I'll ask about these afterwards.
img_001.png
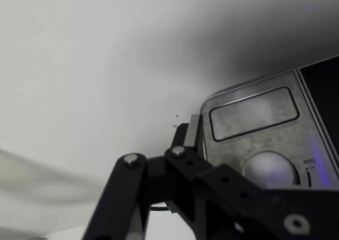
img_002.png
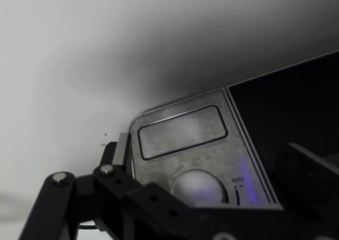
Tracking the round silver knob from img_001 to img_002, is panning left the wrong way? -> no
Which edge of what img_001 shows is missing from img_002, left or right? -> left
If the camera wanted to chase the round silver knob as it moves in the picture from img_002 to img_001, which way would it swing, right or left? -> right
